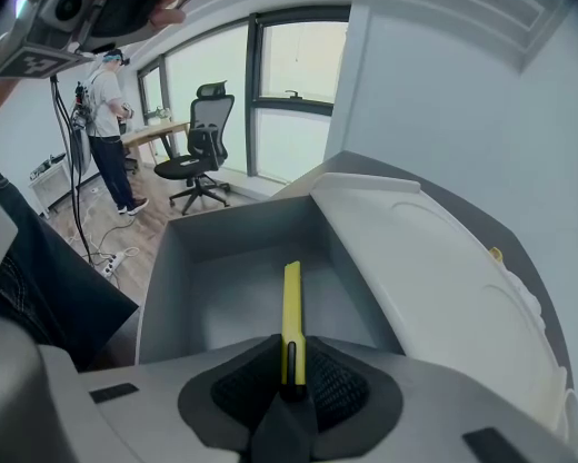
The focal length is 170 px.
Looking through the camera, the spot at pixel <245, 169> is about 2.22 m away.
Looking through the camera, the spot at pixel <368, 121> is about 1.04 m away.
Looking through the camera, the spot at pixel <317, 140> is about 1.60 m away.
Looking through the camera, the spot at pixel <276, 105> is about 1.55 m away.
